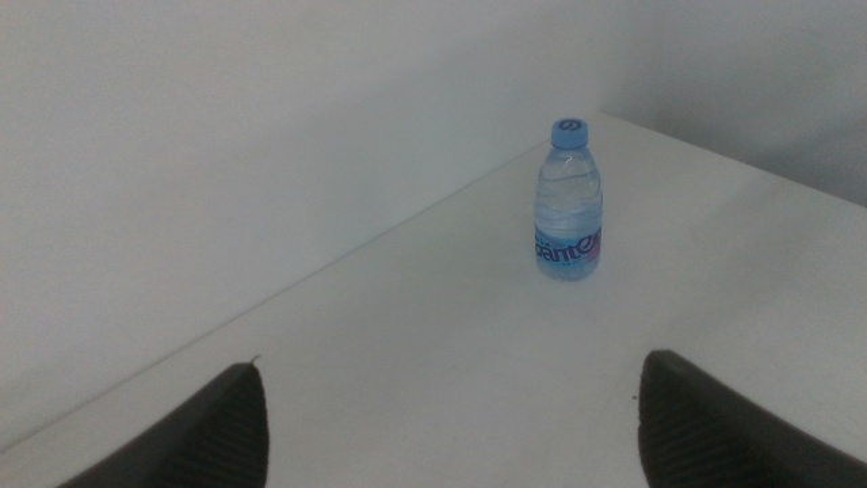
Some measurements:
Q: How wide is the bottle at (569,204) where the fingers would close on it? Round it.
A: ~0.06 metres
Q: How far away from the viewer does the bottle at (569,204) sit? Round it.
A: ~0.55 metres
